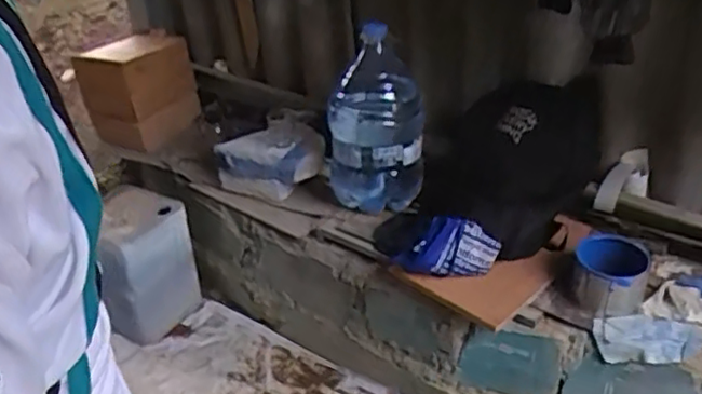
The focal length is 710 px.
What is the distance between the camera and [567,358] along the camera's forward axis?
4.924 feet

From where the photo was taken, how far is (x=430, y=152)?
1.90 m

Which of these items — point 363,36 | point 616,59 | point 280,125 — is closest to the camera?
point 616,59

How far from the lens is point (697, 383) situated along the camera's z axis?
1.42m

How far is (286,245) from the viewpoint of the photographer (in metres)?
1.84

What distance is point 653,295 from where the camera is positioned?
1522mm

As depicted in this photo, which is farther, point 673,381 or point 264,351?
point 264,351

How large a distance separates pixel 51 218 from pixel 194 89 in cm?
210.9

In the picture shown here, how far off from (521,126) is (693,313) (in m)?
0.54

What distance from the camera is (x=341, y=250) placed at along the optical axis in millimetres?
1750

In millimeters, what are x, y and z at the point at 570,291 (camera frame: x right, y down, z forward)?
(478, 207, 1529)

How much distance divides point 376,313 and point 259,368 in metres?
0.41

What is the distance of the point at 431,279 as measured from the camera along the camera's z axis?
154.4 cm

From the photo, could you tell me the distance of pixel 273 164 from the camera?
1.84 m

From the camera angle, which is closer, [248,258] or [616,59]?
[616,59]

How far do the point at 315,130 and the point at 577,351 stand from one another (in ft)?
2.98

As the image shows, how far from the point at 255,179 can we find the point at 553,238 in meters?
0.79

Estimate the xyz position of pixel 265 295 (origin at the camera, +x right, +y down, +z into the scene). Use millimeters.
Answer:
(-237, 271, 1951)

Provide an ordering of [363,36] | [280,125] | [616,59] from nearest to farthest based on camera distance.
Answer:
[616,59]
[363,36]
[280,125]

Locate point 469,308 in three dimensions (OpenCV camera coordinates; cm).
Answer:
(25.5, 24.0, 151.7)

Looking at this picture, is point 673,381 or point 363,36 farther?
point 363,36

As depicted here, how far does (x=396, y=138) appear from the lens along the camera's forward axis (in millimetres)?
1733

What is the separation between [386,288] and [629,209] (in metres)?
0.61
